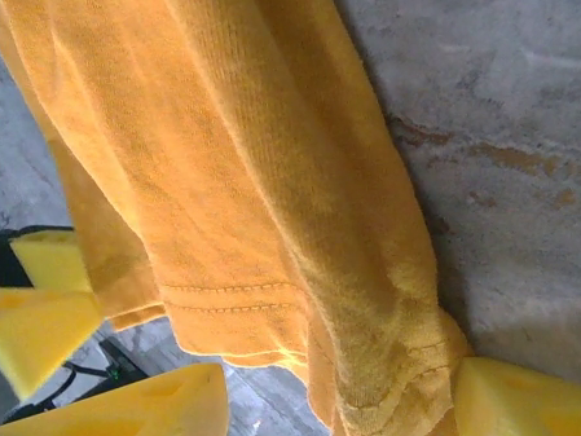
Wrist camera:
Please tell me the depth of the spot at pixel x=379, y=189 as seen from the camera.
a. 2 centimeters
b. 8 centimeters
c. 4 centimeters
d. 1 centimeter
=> b.
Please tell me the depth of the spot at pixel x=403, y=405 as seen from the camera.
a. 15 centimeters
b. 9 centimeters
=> b.
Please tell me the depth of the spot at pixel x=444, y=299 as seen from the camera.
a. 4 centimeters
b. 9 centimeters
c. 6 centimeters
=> b.
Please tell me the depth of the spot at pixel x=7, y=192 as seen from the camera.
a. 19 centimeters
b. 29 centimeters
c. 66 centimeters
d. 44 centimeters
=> c.
